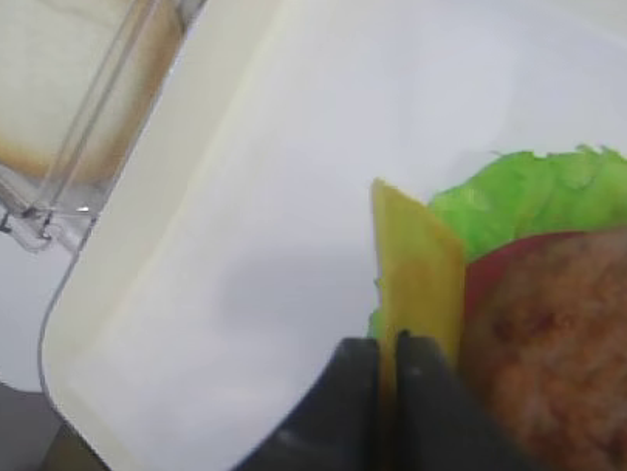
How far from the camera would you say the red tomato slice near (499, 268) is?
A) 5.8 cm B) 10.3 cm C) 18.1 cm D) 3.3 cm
C

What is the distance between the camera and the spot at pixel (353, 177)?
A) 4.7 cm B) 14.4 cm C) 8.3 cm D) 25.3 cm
D

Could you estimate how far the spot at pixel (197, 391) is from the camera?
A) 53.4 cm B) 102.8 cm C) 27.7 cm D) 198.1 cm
C

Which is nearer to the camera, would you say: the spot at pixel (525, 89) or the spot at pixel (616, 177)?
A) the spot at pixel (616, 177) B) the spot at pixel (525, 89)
A

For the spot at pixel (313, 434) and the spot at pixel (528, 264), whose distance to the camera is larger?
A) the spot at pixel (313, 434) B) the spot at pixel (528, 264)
B

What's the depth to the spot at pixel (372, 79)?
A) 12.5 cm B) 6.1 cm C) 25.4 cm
C

